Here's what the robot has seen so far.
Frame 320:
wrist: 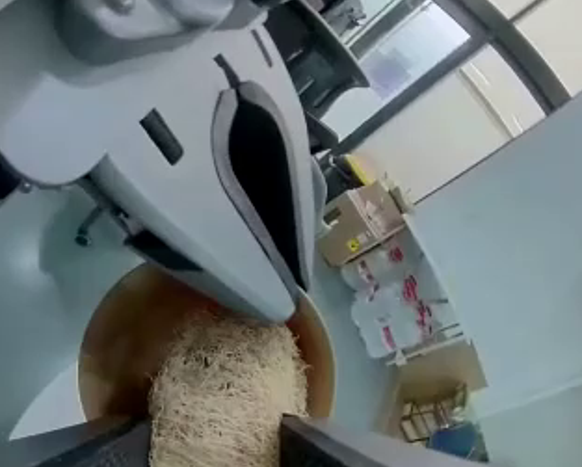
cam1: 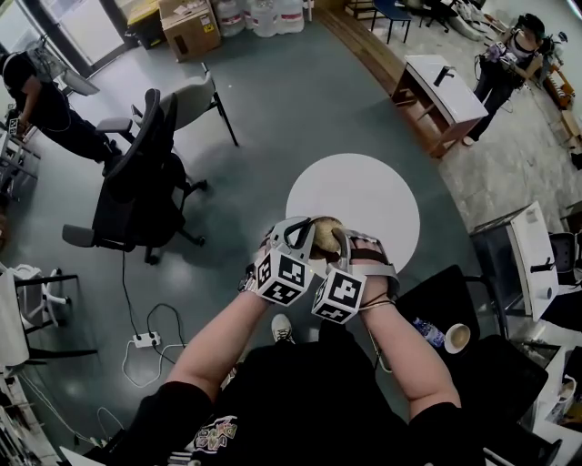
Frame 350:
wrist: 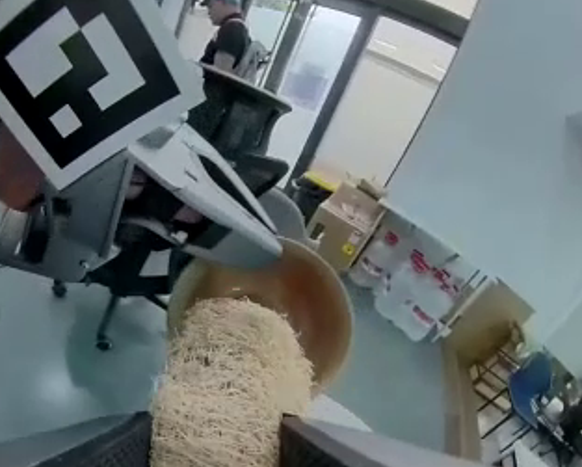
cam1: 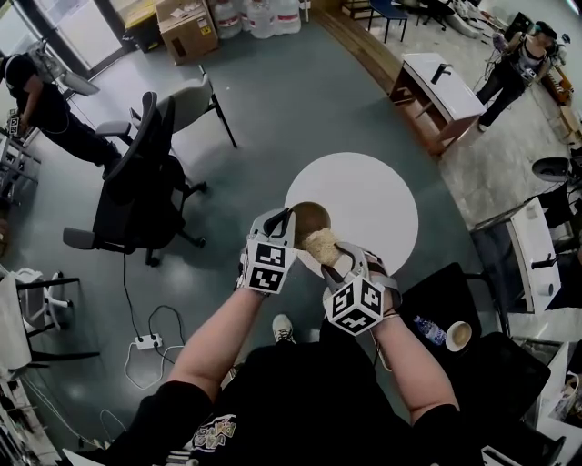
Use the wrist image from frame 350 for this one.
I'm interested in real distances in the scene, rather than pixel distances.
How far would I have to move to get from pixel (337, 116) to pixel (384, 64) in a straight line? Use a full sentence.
The distance separating pixel (337, 116) and pixel (384, 64) is roughly 0.75 meters.

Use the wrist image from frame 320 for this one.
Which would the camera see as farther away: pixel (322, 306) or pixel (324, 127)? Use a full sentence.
Of the pair pixel (322, 306) and pixel (324, 127), the one farther out is pixel (322, 306).

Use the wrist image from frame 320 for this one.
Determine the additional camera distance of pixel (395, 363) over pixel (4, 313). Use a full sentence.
Measured from the camera, pixel (395, 363) sits behind pixel (4, 313) by 2.17 meters.

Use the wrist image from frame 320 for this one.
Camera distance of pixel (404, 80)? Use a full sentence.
From the lens, pixel (404, 80) is about 2.87 meters away.

